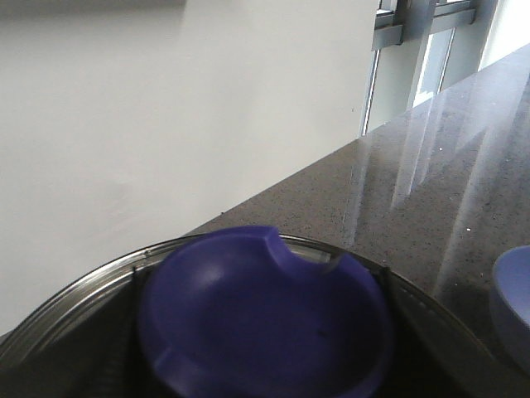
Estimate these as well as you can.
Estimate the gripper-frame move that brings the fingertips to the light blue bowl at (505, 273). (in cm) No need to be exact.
right by 22, down by 13 and forward by 22
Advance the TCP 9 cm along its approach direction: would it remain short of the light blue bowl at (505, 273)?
Yes
